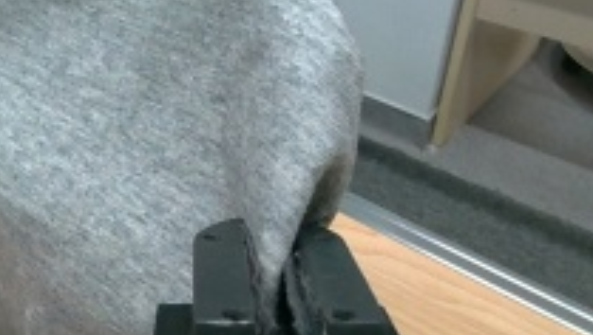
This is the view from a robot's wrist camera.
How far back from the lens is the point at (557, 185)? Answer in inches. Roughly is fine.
56
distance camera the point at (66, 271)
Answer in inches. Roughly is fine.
5
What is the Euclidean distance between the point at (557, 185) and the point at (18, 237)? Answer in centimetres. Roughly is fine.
141
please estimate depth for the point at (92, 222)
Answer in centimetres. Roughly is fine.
14
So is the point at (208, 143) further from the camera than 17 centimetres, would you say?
no
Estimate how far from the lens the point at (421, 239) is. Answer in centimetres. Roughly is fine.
126
